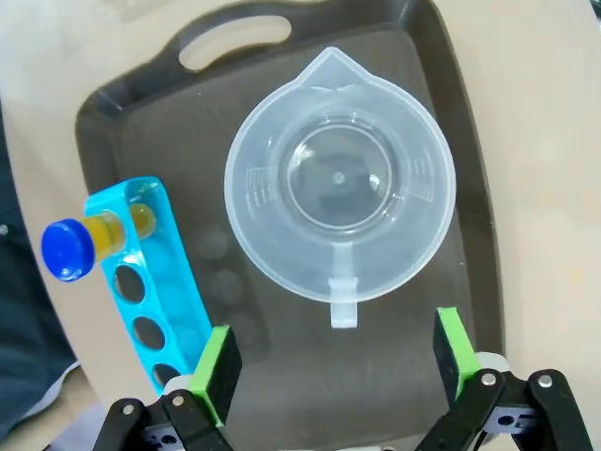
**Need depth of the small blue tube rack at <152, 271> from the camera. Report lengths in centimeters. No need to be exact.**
23 cm

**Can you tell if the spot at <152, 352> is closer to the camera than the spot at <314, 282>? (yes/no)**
no

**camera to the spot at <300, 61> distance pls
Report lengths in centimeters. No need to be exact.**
24 cm

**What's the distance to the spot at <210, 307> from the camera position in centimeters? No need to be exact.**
28 cm

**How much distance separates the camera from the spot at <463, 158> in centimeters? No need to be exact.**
23 cm

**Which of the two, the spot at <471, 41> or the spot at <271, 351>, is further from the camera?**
the spot at <271, 351>

